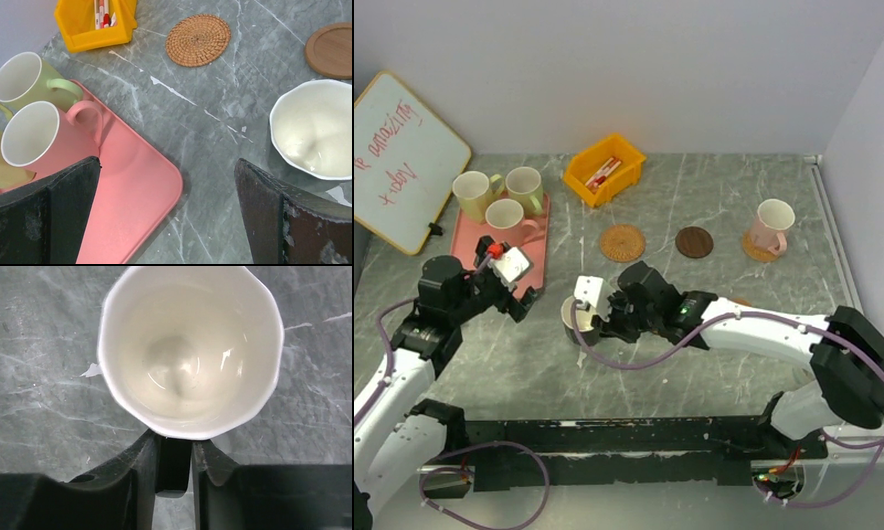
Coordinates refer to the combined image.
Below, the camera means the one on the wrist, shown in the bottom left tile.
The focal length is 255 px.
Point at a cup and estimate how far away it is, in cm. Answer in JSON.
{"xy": [191, 348], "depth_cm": 15.1}
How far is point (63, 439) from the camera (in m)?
0.211
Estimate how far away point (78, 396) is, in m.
0.211
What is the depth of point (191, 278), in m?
0.122
